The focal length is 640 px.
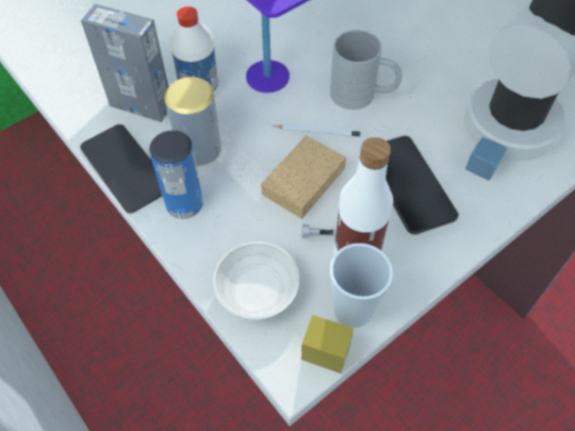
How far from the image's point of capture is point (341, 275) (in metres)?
0.776

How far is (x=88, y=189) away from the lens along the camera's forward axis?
1949 mm

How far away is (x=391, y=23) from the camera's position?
1097mm

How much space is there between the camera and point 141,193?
35.36 inches

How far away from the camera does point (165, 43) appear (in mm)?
1074

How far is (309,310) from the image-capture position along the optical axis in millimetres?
812

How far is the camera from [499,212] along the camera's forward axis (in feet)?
2.920

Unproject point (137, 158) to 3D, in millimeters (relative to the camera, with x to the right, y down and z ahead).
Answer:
(-219, -84, 932)

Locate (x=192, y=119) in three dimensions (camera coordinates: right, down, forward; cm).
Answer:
(-12.6, -12.7, 84.3)

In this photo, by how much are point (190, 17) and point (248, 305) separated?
1.330ft

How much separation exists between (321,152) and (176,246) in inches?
9.52

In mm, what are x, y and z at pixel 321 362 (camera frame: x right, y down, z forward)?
(39, 172, 760)

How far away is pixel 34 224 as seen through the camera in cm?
188.3

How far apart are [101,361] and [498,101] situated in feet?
3.958

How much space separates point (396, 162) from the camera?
92.6 cm
